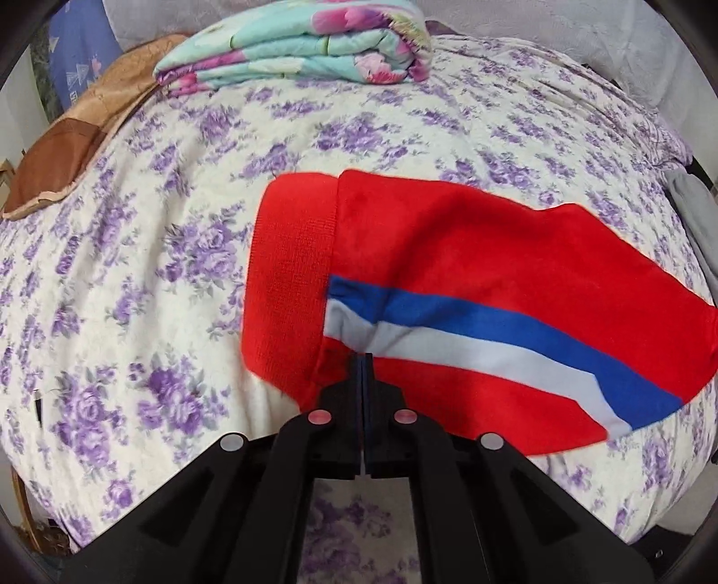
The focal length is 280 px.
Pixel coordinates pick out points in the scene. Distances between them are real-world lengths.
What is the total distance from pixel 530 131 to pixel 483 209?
29.8cm

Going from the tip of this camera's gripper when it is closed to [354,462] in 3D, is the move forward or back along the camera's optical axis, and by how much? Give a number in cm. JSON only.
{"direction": "back", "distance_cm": 6.9}

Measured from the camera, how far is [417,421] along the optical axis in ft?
0.236

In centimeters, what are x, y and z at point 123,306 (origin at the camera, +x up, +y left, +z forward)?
(-0.7, 15.3, 13.3)

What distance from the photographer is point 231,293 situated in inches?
5.72

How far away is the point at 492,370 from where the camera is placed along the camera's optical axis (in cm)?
12.1

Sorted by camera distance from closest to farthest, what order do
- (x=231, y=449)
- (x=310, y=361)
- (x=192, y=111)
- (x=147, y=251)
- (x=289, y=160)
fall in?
(x=231, y=449)
(x=310, y=361)
(x=147, y=251)
(x=289, y=160)
(x=192, y=111)

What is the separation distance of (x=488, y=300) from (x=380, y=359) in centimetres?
6.3

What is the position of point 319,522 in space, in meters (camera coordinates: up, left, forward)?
(-0.101, 0.016, 0.092)

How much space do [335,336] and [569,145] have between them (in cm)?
45.5

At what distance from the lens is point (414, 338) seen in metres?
0.127

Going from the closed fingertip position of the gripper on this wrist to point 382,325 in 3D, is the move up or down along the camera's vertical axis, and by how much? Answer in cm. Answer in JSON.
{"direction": "up", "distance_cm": 2.1}

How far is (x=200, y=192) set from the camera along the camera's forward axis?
0.605 feet

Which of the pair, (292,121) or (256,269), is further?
(292,121)

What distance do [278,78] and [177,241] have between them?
0.298 metres

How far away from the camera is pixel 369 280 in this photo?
12.2 centimetres

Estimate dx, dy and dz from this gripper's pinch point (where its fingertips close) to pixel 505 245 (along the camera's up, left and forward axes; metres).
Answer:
(0.063, -0.084, 0.007)

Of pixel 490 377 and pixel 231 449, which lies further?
pixel 490 377

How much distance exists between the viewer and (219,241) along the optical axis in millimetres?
163

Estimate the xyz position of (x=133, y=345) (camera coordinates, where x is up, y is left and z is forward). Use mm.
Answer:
(-30, 131, 122)

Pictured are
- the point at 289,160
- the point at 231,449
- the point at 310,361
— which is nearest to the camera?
the point at 231,449

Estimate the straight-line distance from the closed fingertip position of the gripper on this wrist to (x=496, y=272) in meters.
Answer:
0.089

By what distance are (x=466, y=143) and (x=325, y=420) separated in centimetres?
26.8

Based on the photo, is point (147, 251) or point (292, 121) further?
point (292, 121)

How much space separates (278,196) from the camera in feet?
0.404

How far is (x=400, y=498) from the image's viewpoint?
97 mm
